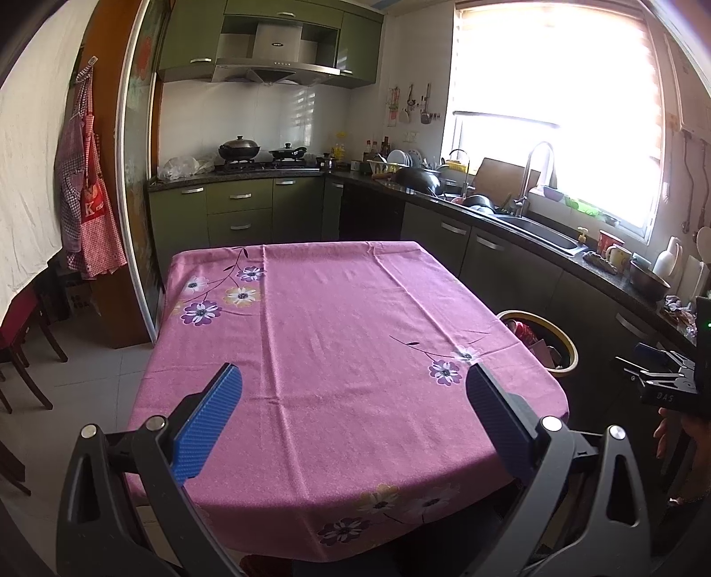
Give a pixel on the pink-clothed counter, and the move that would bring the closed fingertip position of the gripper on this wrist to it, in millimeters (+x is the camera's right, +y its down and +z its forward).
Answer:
[347,337], offset (-8, 35, 271)

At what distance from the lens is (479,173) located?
4.635 ft

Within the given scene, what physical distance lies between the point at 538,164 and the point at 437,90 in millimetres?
915

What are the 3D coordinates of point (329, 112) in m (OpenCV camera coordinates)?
(-0.213, -1.667, 2.153)

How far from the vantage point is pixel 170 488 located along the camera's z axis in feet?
0.134

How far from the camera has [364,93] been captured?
2.021 metres

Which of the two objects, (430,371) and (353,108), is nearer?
(430,371)

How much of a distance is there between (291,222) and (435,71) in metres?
1.595

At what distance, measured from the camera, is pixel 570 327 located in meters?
0.689

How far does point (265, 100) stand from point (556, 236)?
231.6cm

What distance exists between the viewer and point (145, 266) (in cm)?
125.0

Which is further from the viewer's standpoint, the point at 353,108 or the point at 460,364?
the point at 353,108

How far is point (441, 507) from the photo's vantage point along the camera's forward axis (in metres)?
0.227

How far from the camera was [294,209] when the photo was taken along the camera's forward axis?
1919mm

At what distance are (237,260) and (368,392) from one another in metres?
0.430

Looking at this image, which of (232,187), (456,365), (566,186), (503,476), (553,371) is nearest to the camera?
(503,476)

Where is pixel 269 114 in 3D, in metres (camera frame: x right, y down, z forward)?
(-0.712, -1.498, 1.898)

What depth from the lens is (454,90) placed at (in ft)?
4.658
